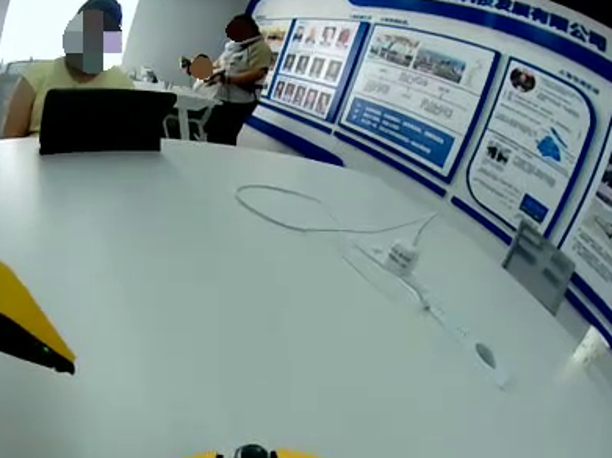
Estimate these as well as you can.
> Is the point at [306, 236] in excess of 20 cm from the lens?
yes
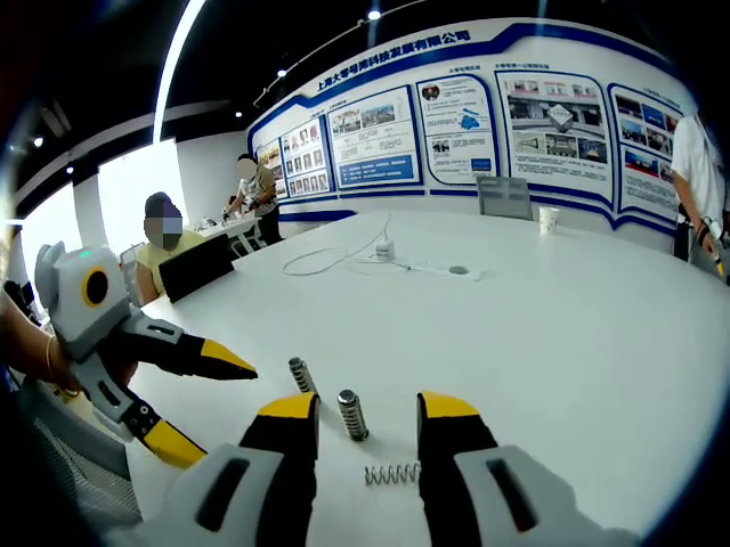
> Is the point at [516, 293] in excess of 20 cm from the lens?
yes
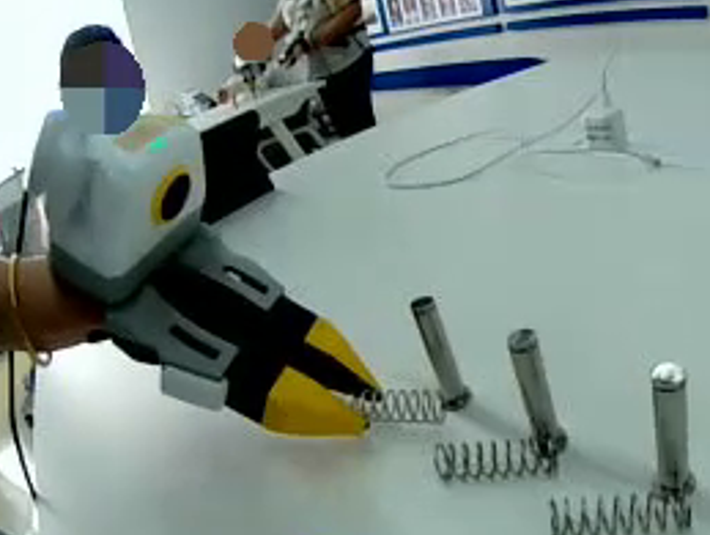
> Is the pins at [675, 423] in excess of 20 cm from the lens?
no
